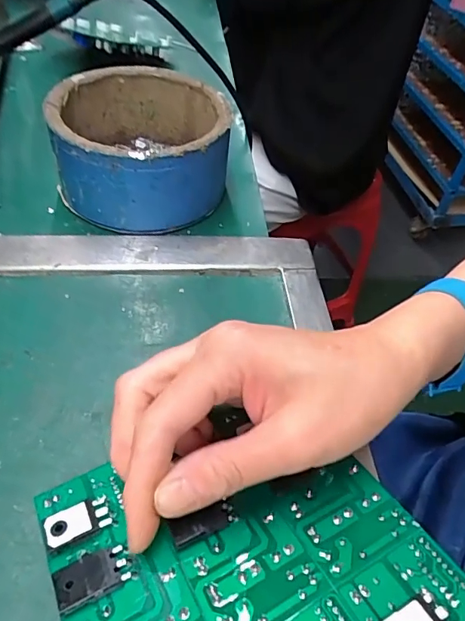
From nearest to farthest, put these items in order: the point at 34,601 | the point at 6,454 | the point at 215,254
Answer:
the point at 34,601 → the point at 6,454 → the point at 215,254

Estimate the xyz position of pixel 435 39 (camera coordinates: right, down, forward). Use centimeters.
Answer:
(71.1, -94.5, 161.9)

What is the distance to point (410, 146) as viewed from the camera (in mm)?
1528

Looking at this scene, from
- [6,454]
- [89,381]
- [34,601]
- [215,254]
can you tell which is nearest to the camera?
[34,601]

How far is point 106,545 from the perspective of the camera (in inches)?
7.19

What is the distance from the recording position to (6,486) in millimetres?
213

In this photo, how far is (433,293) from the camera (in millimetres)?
248

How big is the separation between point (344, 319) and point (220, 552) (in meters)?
1.110

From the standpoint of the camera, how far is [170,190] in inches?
11.79

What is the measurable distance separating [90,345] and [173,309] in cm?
5.4

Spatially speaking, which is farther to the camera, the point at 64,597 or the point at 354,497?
the point at 354,497

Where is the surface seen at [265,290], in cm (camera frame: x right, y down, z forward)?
(2.1, -1.3, 30.3)

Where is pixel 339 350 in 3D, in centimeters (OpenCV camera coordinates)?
(4.3, 1.6, 18.8)

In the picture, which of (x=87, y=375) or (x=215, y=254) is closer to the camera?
(x=87, y=375)

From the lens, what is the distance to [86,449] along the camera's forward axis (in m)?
0.228

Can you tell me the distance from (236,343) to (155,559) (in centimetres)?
8.8

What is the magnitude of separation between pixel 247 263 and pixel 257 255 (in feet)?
0.033

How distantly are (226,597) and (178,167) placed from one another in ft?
0.751

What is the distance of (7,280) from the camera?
290 millimetres

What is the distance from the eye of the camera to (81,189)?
0.302 meters

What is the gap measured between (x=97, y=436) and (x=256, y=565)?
0.102 m

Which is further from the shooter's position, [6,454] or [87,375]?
[87,375]

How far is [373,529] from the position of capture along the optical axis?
0.183 meters
